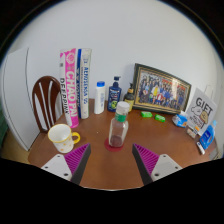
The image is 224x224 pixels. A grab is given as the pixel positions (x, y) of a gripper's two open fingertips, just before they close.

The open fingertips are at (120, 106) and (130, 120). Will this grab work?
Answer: Yes

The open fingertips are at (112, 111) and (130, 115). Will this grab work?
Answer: Yes

